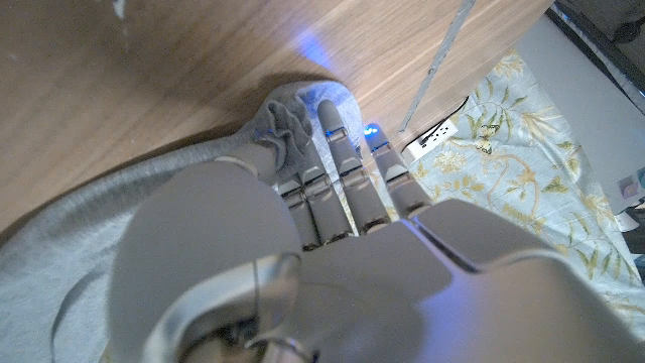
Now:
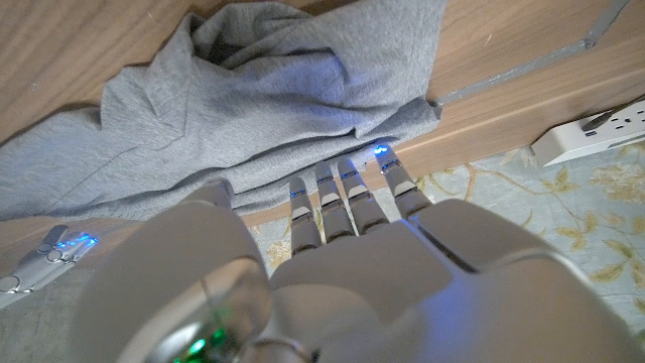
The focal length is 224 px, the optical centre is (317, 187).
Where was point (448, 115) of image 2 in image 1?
hidden
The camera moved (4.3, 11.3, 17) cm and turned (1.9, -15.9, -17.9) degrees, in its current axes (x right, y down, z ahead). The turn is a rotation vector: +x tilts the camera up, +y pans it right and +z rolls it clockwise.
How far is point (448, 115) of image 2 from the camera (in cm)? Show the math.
In image 1: hidden, so can't triangulate
Depth ≈ 28.8 cm
